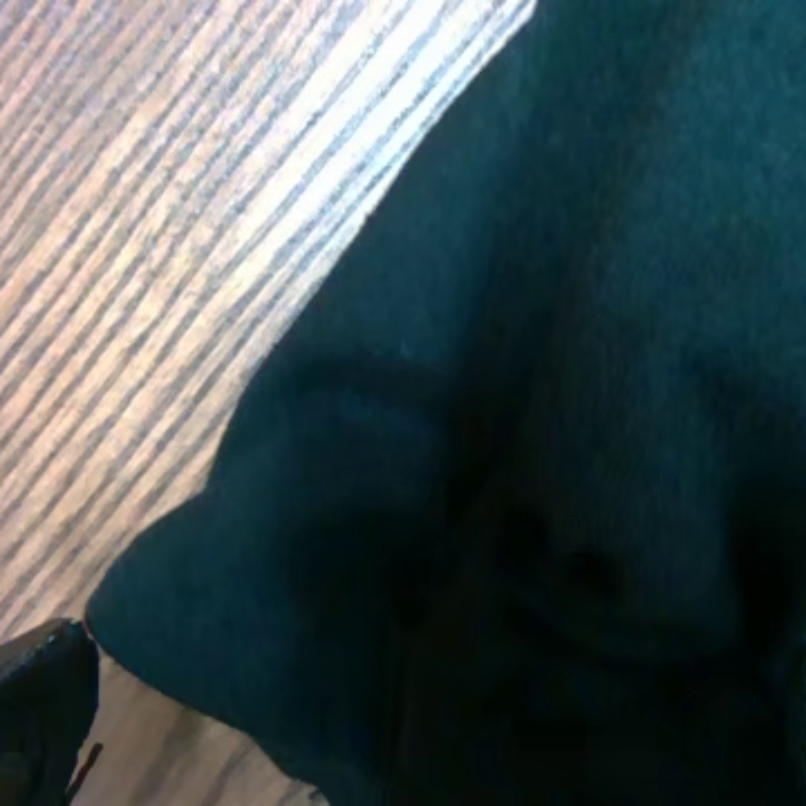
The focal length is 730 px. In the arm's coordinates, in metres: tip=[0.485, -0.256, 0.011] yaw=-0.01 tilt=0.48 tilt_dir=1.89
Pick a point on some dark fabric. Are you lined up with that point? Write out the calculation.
Dark fabric: pixel (704, 392)
Where the gripper would land: (450, 640)
Offset right in the image ≈ 0.033 m
Offset up in the image ≈ 0.036 m
Image right, in the arm's axes = (cos(yaw), sin(yaw)) = (cos(-0.01), sin(-0.01)) = (1.000, -0.010)
Image up, in the arm's axes = (-sin(yaw), cos(yaw)) = (0.010, 1.000)
Move = offset right × image right + offset up × image up = 0.033 × (1.000, -0.010) + 0.036 × (0.010, 1.000) = (0.033, 0.036) m
Goal = tip + move = (0.485, -0.256) + (0.033, 0.036) = (0.518, -0.220) m
Distance to move = √(0.033² + 0.036²) = 0.049 m
Lined up (within 0.02 m)? 0.049 ≥ 0.02, so no
